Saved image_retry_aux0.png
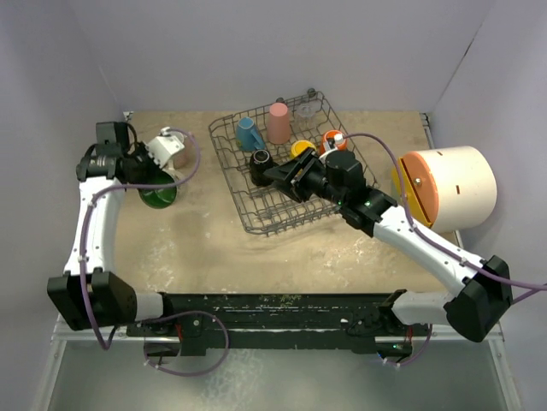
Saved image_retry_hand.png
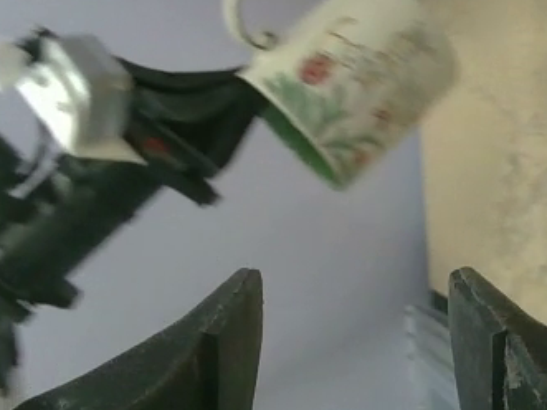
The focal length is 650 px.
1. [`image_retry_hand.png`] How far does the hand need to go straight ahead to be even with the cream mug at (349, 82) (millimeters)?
225 millimeters
